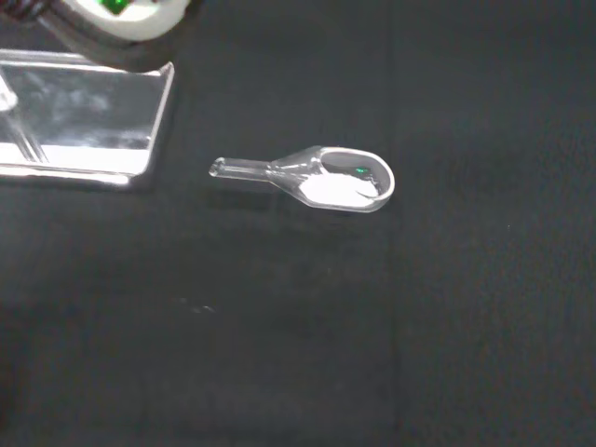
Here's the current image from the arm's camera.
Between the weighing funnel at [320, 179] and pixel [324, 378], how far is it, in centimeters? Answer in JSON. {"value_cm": 11.2}
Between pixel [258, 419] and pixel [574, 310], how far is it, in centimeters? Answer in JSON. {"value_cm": 17.1}
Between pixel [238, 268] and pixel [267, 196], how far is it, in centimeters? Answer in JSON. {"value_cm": 5.0}
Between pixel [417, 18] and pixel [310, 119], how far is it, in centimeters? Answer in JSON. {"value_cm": 12.8}
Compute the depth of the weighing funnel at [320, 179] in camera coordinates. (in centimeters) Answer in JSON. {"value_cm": 32.5}
